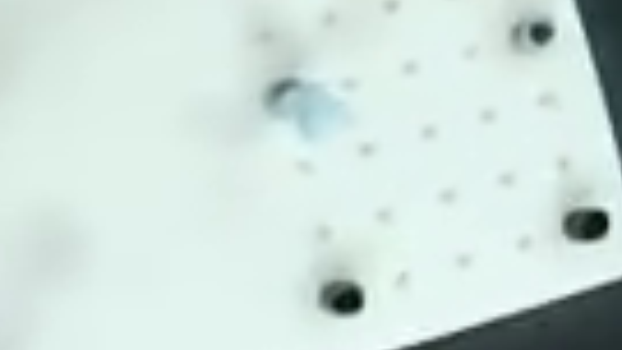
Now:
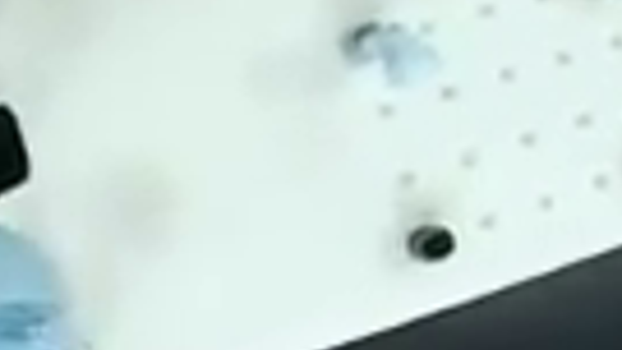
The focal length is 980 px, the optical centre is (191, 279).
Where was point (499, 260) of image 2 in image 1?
[412, 316]
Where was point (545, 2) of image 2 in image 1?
[473, 59]
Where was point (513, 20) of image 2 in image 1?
[438, 77]
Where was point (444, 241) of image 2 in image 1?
[355, 297]
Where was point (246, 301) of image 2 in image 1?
[157, 348]
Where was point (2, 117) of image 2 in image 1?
out of view
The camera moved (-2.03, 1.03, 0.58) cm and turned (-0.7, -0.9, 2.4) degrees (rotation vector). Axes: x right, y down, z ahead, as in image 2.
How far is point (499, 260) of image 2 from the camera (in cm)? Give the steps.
In image 1: (412, 316)
Lens distortion: too large to triangulate
Depth ≈ 27.9 cm
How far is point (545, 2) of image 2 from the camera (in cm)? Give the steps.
In image 1: (473, 59)
Lens distortion: too large to triangulate
Depth ≈ 27.5 cm
